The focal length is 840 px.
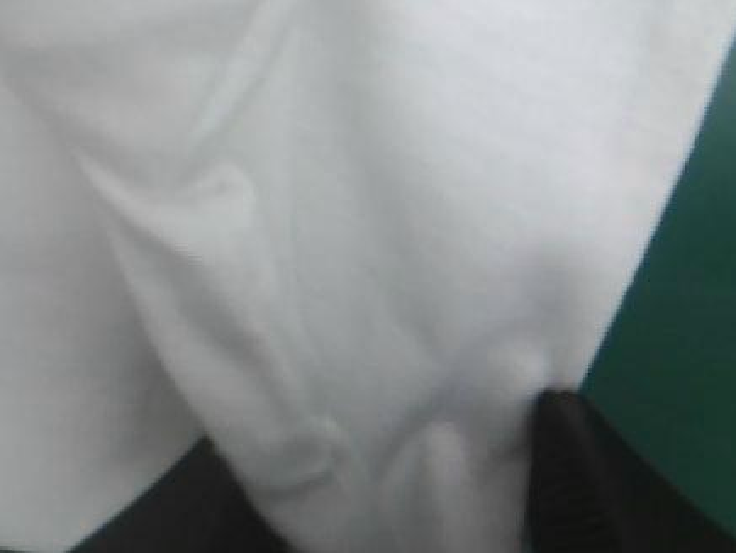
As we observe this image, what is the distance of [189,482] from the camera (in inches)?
3.65

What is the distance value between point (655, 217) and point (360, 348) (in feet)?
0.140

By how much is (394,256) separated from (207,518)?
4.0 centimetres

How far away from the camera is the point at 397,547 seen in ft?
0.415

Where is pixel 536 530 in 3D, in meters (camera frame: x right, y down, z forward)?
(0.023, 0.035, 0.117)

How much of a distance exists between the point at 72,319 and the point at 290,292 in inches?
1.19

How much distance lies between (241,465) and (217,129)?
3.9 cm

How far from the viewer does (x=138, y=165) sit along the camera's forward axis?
10.2cm

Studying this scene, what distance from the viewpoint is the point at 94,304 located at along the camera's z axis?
0.376ft

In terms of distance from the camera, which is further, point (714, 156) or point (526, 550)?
point (526, 550)

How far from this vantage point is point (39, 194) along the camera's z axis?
10.8 centimetres

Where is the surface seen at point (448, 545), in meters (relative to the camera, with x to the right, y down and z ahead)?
(0.012, 0.039, 0.126)

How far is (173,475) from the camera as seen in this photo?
9.4 centimetres

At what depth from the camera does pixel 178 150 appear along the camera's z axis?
3.98 inches

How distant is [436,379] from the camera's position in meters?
0.115

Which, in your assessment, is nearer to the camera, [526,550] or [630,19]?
[630,19]

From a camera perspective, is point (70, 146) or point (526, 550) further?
point (526, 550)

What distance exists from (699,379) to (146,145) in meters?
0.078

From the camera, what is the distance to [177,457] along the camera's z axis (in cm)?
12.4

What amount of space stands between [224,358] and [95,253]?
0.022 metres

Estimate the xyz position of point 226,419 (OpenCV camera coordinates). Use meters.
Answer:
(-0.018, 0.019, 0.112)
